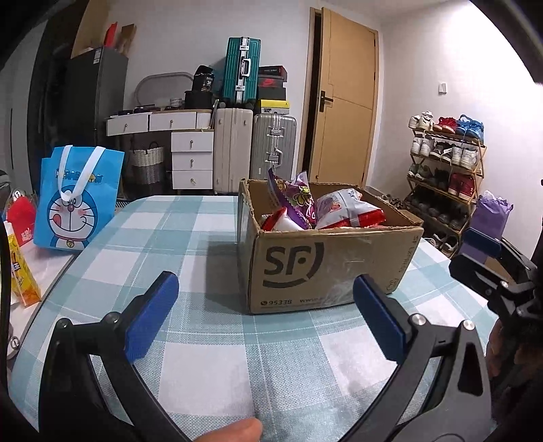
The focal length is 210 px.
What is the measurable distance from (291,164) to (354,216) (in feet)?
5.22

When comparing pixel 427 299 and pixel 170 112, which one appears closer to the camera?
pixel 427 299

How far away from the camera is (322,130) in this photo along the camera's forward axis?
6.892ft

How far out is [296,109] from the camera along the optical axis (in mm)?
2032

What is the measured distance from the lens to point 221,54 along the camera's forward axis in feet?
5.55

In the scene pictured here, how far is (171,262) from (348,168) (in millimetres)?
2482

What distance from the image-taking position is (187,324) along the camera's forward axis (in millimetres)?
226

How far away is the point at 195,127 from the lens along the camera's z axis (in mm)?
1557

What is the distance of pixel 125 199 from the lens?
5.649ft

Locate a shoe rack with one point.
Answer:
(445, 163)

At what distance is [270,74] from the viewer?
4.845ft

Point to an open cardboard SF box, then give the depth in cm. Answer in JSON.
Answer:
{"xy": [326, 269], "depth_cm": 23.3}

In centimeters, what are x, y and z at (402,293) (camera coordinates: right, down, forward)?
(24.4, 14.1, 29.4)

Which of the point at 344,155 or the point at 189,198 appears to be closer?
the point at 189,198

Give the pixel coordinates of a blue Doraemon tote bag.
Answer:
(78, 201)

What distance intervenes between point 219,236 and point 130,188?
6.347 feet

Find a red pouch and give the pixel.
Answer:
[20, 218]

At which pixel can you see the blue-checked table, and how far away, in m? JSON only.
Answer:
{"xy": [204, 340], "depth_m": 0.209}

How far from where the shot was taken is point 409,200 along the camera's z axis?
6.374ft

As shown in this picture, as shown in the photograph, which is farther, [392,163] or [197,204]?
[392,163]

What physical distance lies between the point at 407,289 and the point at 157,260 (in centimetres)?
46.4

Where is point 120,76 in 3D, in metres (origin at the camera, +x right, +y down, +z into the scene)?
(-1.611, -1.529, 1.517)

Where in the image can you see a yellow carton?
(20,272)
